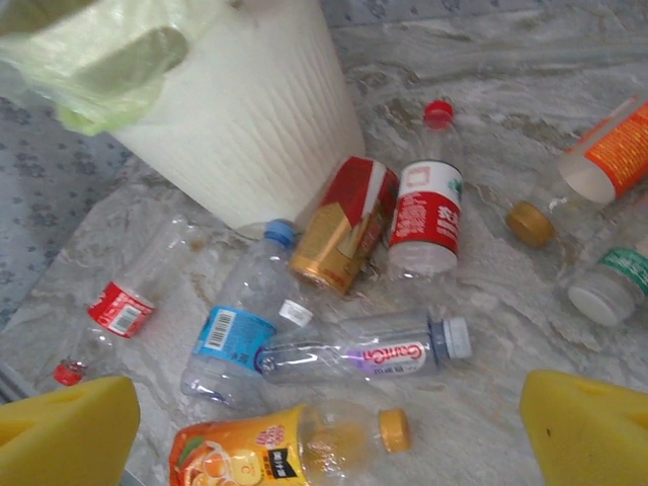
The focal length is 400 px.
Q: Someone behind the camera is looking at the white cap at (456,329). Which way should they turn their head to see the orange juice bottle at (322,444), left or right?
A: left
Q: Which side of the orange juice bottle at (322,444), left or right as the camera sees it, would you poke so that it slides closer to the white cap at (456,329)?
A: left
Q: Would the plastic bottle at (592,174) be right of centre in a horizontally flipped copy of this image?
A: no
